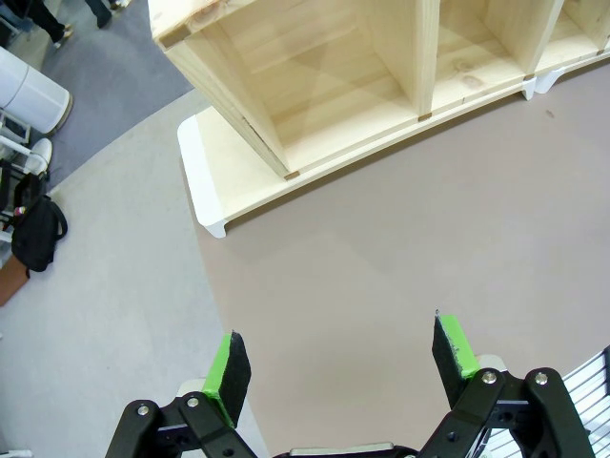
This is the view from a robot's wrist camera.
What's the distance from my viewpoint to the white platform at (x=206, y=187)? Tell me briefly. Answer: 18.9 inches.
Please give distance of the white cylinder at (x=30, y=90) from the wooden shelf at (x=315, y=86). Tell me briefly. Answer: I get 84.2 inches.
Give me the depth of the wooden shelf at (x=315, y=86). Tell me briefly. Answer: Depth: 17.9 inches.
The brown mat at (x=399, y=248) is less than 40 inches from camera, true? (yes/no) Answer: yes
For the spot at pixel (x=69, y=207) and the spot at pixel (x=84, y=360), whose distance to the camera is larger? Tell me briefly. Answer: The spot at pixel (x=69, y=207) lies farther out.
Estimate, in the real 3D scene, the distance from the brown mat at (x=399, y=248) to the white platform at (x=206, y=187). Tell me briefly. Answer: ~11.2 inches
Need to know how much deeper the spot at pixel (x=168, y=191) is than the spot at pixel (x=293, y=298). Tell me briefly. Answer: 40.7 inches farther.
